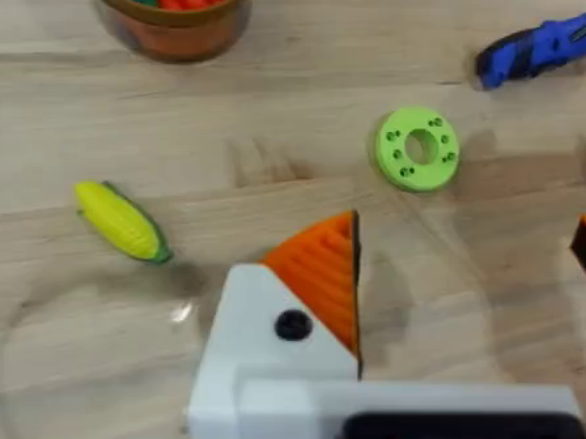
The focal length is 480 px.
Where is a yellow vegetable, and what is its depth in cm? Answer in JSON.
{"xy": [122, 221], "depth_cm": 38.0}
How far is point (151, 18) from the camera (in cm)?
35.9
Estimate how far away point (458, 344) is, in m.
0.483
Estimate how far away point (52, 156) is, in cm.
40.0
